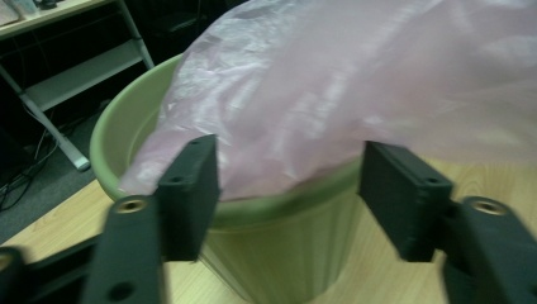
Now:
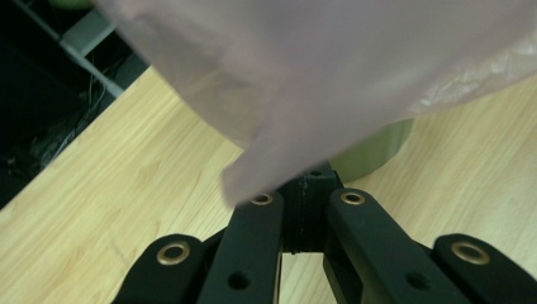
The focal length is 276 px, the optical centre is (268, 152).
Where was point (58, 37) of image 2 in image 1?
[21, 90]
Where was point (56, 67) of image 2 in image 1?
[6, 118]
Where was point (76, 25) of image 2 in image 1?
[43, 82]
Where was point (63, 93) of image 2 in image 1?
[8, 146]
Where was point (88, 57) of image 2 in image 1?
[46, 112]
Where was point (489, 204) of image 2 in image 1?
out of view
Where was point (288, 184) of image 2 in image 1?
on the gripper
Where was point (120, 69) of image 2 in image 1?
[80, 126]
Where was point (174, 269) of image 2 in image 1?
on the gripper
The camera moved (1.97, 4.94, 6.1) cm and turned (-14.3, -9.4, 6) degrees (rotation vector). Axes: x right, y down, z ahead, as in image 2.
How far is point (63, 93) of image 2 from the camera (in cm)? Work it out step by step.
Same point in image 1: (8, 146)
Lens distortion: small
With the camera's turn undone = (8, 146) rotated by (14.3, 9.4, -6) degrees = (75, 103)
Disparity in x = 75 - 63 = 12 px
Pixels from centre = 75 - 268 = -193 px
Depth = (focal length * move right - pixels from centre * move ahead) / disparity = (276 * 1.97 - (-193) * 6.1) / 12 = (543.72 - (-1177.3)) / 12 = 1721.02 / 12 = 143.4 cm
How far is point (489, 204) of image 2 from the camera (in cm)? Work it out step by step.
Same point in image 1: out of view, so can't triangulate
Depth by eye ~ 18.4 cm
